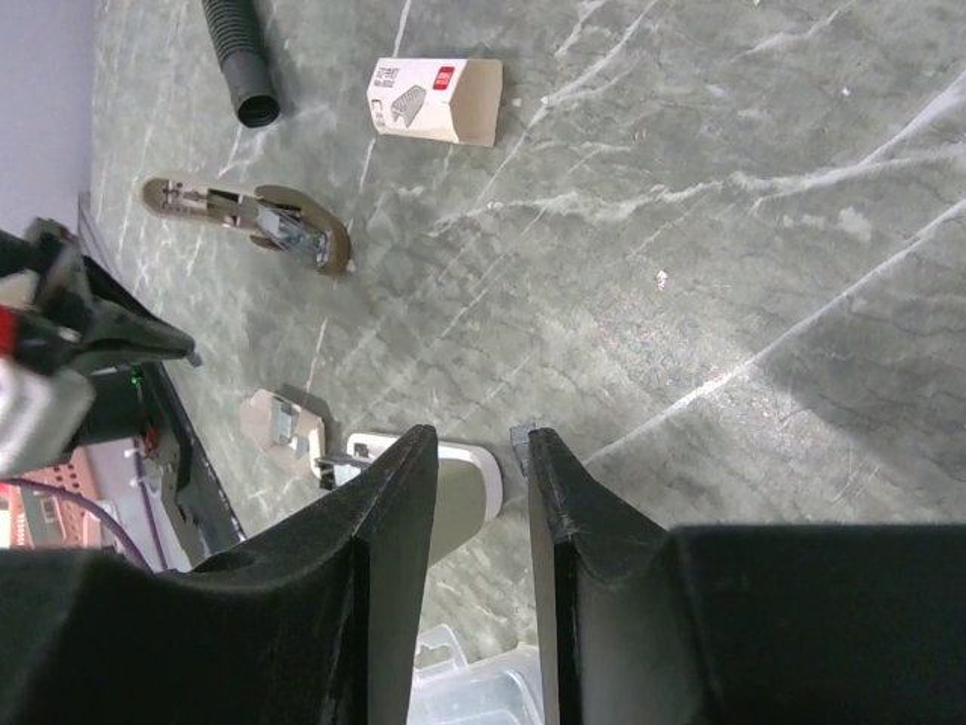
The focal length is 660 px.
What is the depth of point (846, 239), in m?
0.153
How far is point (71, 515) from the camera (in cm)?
79.8
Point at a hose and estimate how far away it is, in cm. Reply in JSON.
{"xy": [243, 79], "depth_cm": 33.6}
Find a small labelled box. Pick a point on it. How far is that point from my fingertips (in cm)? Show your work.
Where the fingertips would meet: at (481, 441), depth ~ 14.9 cm
Small labelled box: at (430, 94), depth ~ 22.6 cm
Ahead = object depth - fingertip depth = 22.6 - 14.9 = 7.7 cm
Right of the fingertips ~ -2.1 cm
Down from the fingertips ~ -11.0 cm
Straight-line distance = sqrt(ahead**2 + right**2 + down**2) = sqrt(7.7**2 + (-2.1)**2 + (-11.0)**2) = 13.6 cm
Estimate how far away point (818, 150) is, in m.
0.156
